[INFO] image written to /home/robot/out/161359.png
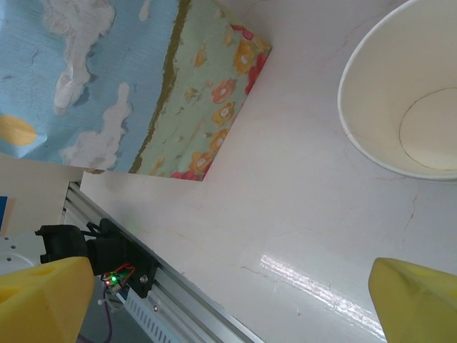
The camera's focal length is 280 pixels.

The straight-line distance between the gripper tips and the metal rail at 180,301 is 373mm.
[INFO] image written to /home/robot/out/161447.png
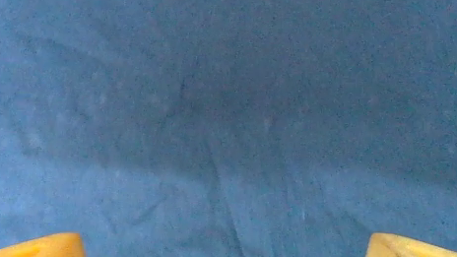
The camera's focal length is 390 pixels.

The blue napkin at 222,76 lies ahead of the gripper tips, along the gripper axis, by 43mm.
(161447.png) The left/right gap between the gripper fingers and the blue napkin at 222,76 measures 1mm to the left.
